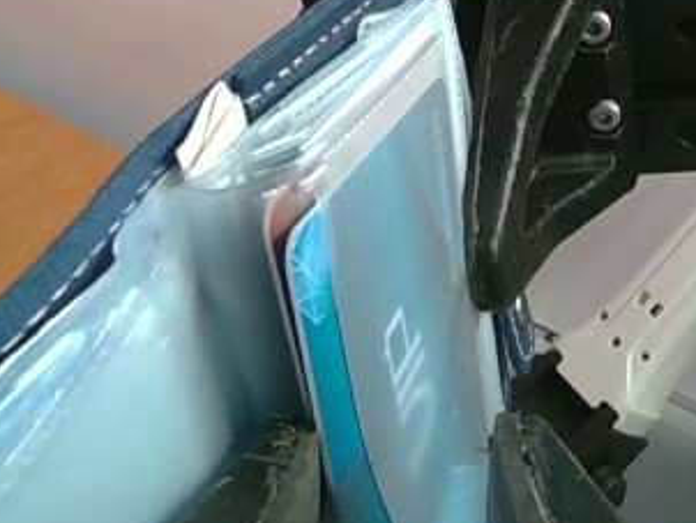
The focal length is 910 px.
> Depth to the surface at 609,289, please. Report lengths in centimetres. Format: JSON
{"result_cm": 84.9}
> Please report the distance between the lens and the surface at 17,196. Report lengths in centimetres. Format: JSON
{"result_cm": 72.6}
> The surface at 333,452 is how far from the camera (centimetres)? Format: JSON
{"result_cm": 9.5}
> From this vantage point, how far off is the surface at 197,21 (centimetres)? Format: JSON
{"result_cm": 81.5}
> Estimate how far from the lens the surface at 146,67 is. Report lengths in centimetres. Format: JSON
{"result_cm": 84.7}
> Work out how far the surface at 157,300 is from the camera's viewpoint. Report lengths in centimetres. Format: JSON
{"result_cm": 8.2}
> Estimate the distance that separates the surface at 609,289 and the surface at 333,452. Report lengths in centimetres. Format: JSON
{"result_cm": 79.4}
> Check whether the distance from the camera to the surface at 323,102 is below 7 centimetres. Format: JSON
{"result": false}
